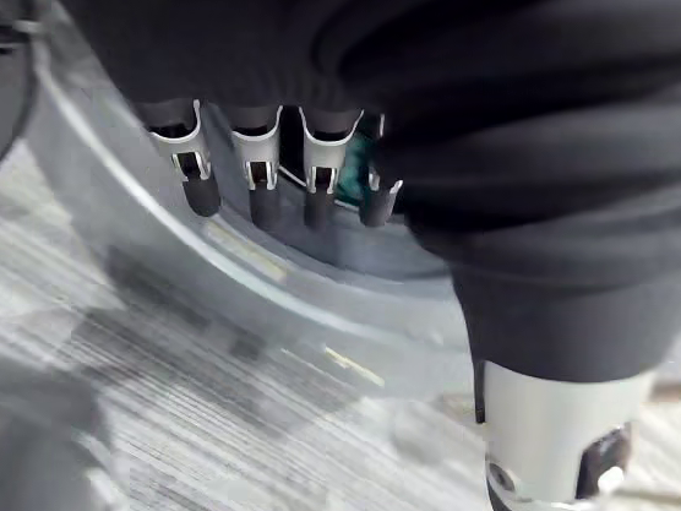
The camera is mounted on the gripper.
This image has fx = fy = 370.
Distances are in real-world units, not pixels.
How far is it from pixel x=276, y=166 over to pixel x=461, y=425? Answer in a sentence.
Pixel x=276, y=166 and pixel x=461, y=425 sit about 59.7 centimeters from each other.
How much distance lies between pixel x=203, y=184 and pixel x=115, y=317, point to point? Answer in a sentence.
A string stretched from pixel x=203, y=184 to pixel x=115, y=317 would measure 43.0 centimeters.
Does the gap between the lens and pixel x=321, y=401 exceed 69 centimeters?
no
